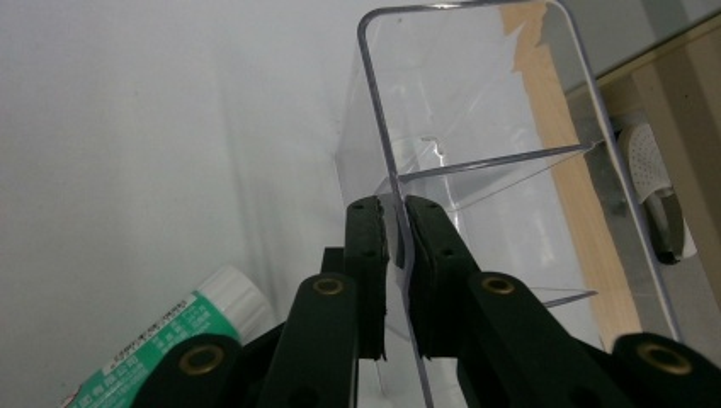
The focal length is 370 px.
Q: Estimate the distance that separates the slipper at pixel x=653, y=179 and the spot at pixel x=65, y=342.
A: 183.4 cm.
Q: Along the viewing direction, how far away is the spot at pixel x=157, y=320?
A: 13.7 cm.
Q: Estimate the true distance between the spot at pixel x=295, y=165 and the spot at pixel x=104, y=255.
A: 8.5 cm.
